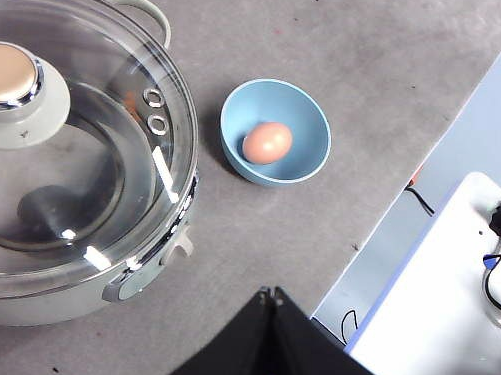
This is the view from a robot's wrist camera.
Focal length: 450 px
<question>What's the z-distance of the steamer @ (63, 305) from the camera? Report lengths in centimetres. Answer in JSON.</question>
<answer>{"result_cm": 32.5}</answer>
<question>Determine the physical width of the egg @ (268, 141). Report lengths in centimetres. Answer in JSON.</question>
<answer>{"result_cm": 5.3}</answer>
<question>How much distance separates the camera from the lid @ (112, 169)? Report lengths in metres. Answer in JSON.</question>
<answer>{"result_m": 0.396}</answer>
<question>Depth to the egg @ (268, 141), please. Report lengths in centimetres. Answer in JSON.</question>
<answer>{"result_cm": 47.8}</answer>
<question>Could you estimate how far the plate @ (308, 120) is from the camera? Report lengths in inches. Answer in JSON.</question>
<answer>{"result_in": 19.6}</answer>
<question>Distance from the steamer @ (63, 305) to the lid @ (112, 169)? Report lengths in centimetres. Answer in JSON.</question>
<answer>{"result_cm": 12.6}</answer>
